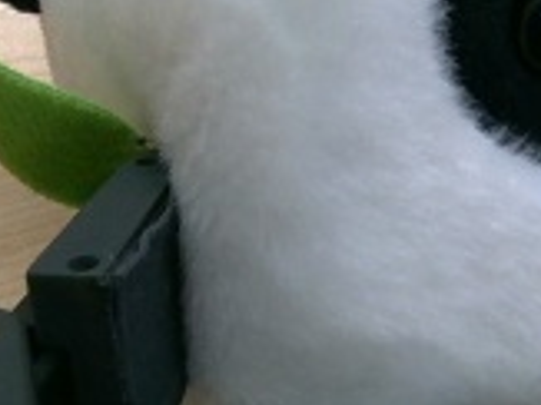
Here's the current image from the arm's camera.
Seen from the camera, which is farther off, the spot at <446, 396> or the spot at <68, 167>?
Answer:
The spot at <68, 167>.
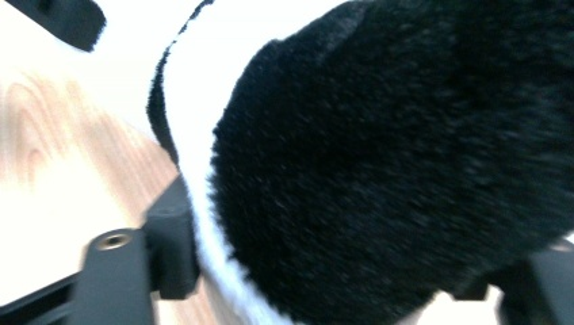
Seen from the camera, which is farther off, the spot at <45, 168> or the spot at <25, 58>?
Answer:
The spot at <25, 58>.
